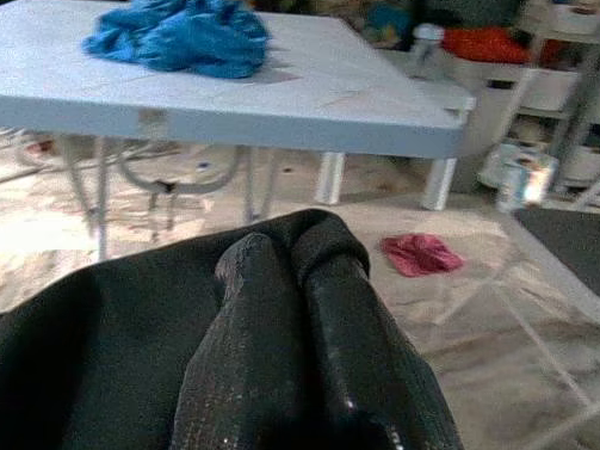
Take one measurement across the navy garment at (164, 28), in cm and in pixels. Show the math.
Physical span: about 24.2 cm
Edges: (99, 20), (265, 42)
Span in pixels = sqrt((265 - 99)^2 + (42 - 20)^2) = 167 px
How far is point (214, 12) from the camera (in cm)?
68.7
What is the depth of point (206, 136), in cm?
56.5
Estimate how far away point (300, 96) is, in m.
0.622
